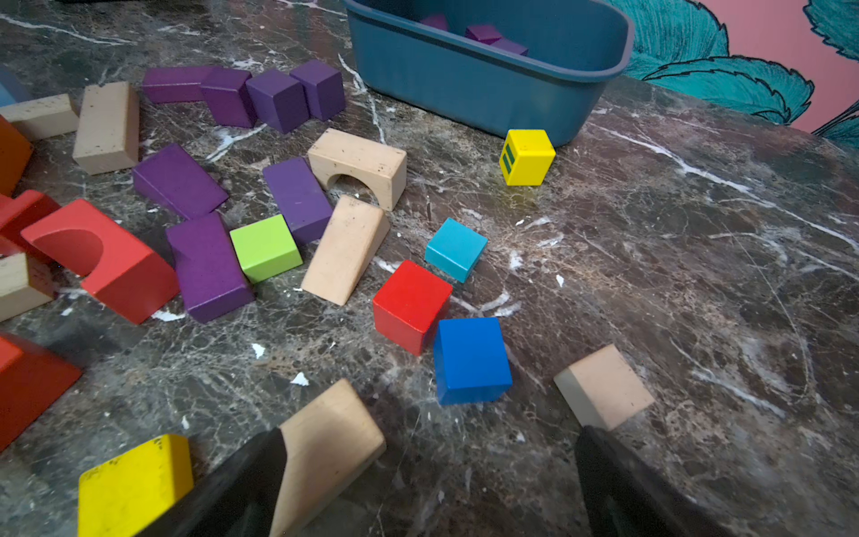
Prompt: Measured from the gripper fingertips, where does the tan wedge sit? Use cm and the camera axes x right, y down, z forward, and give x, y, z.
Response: (-3.9, 0.6, 1.8)

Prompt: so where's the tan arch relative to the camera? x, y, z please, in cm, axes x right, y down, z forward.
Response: (-4.4, -6.9, 19.7)

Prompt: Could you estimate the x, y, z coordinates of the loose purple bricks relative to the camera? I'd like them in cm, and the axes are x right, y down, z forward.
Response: (-12.0, -0.6, 16.5)

